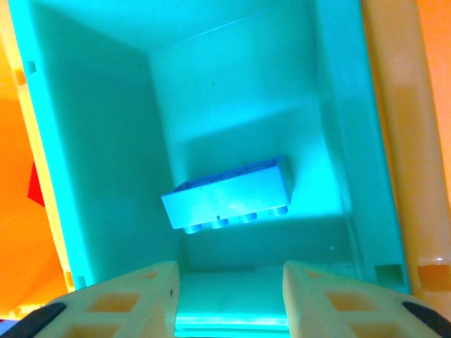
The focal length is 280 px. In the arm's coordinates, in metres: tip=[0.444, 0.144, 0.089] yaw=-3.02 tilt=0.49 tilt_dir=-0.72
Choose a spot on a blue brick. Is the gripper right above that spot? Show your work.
Blue brick: at (229, 194)
Spot straight below the gripper: (271, 219)
Gap right in the picture ≈ -0.013 m
Gap up in the picture ≈ 0.021 m
Picture right, in the arm's axes = (cos(yaw), sin(yaw)) = (cos(-3.02), sin(-3.02)) = (-0.993, -0.121)
Picture up, in the arm's axes = (-sin(yaw), cos(yaw)) = (0.121, -0.993)
Move = gap right · picture right + gap up · picture up = -0.013 · (-0.993, -0.121) + 0.021 · (0.121, -0.993) = (0.015, -0.019) m
New position = tip + move = (0.444, 0.144) + (0.015, -0.019) = (0.459, 0.125) m
Distance to move = √(0.015² + (-0.019)²) = 0.024 m
Lined up (within 0.02 m)? 0.024 ≥ 0.02, so no
